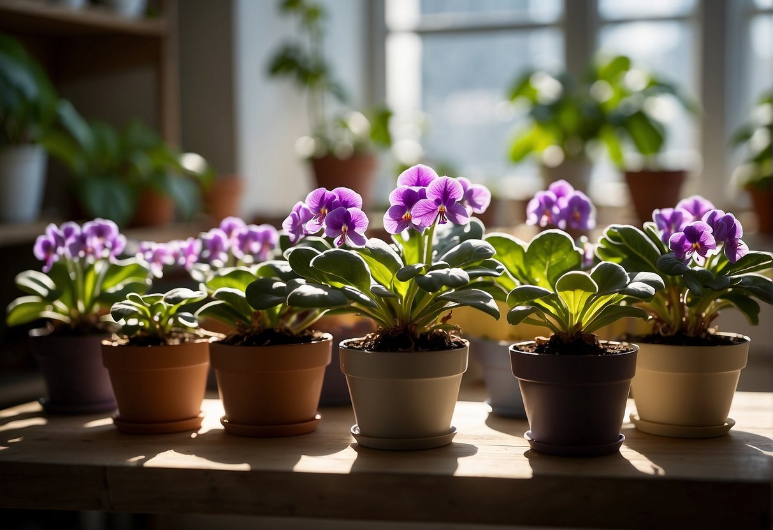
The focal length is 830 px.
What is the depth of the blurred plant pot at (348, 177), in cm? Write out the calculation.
Edge pixels: (310, 166), (376, 166)
Actual span ≈ 23.4 cm
Span in the image = 376 − 310 = 66 px
Depth = focal length × actual span / span in the image = 830 × 23.4 / 66 = 294.3 cm
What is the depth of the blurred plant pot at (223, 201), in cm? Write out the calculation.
Edge pixels: (219, 174), (219, 223)
Actual span ≈ 15.9 cm
Span in the image = 223 − 174 = 49 px
Depth = focal length × actual span / span in the image = 830 × 15.9 / 49 = 269.3 cm
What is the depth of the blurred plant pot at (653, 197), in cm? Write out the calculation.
Edge pixels: (623, 172), (687, 172)
Actual span ≈ 22.0 cm
Span in the image = 687 − 623 = 64 px
Depth = focal length × actual span / span in the image = 830 × 22.0 / 64 = 285.3 cm
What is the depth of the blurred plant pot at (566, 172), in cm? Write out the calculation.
Edge pixels: (540, 172), (591, 172)
Actual span ≈ 18.3 cm
Span in the image = 591 − 540 = 51 px
Depth = focal length × actual span / span in the image = 830 × 18.3 / 51 = 297.8 cm
